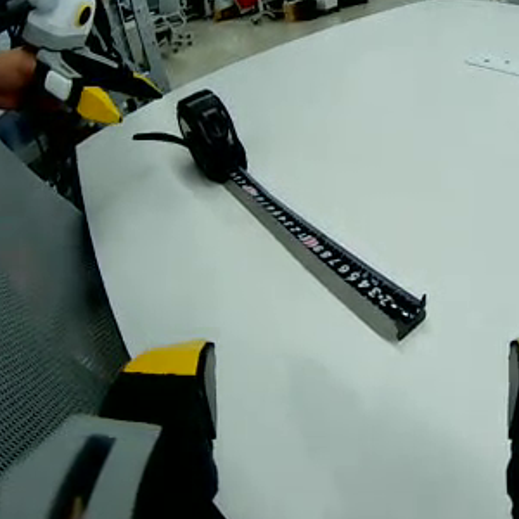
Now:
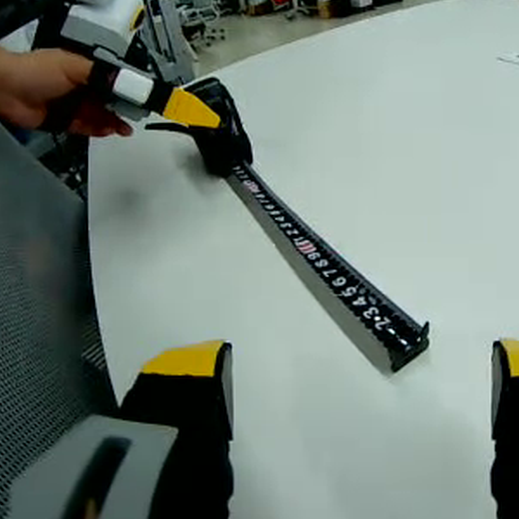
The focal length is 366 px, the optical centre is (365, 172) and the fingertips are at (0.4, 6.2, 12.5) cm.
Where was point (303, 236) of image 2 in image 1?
[306, 232]
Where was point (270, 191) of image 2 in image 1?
[269, 194]
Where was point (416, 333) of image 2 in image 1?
[415, 306]
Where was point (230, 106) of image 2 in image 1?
[226, 116]
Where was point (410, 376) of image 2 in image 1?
[414, 342]
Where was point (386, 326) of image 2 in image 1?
[389, 302]
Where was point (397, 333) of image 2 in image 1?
[399, 307]
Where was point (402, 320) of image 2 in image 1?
[402, 296]
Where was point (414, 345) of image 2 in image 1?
[415, 315]
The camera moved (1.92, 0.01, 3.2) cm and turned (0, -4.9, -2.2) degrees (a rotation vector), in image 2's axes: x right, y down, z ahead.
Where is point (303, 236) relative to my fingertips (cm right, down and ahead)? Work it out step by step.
In image 1: (306, 232)
Lens distortion: small
Corrected for the turn = (306, 232) rotated by (0, 4.9, 2.2) degrees = (336, 230)
Disparity in x = 336 - 303 = 33 px
Pixels from centre = 336 - 365 = -29 px
Depth = (focal length * move right - pixels from centre * move ahead) / disparity = (366 * 1.92 - (-29) * 3.2) / 33 = (702.72 - (-92.8)) / 33 = 795.52 / 33 = 24.1 cm
Right of the camera = (x - centre x) * depth / focal length = (303 - 365) * 24.1 / 366 = -4.1 cm
Down from the camera = (y - centre y) * depth / focal length = (236 - 172) * 24.1 / 366 = 4.2 cm
From the fingertips = (right, down, depth) - fingertips = (-4.1, 4.2, 24.1) - (0.4, 6.2, 12.5) = (-4.5, -2.0, 11.6) cm
Would closing now pinch that exact spot? no
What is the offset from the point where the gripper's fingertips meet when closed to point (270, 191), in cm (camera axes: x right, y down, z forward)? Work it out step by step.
In image 1: (269, 194)
Lens distortion: small
Corrected for the turn = (269, 194) rotated by (0, 4.9, 2.2) degrees = (301, 191)
Disparity in x = 301 - 270 = 31 px
Pixels from centre = 301 - 365 = -64 px
Depth = (focal length * move right - pixels from centre * move ahead) / disparity = (366 * 1.92 - (-64) * 3.2) / 31 = (702.72 - (-204.8)) / 31 = 907.52 / 31 = 29.3 cm
Right of the camera = (x - centre x) * depth / focal length = (270 - 365) * 29.3 / 366 = -7.6 cm
Down from the camera = (y - centre y) * depth / focal length = (191 - 172) * 29.3 / 366 = 1.5 cm
From the fingertips = (right, down, depth) - fingertips = (-7.6, 1.5, 29.3) - (0.4, 6.2, 12.5) = (-8.0, -4.7, 16.8) cm
Would closing now pinch that exact spot? no
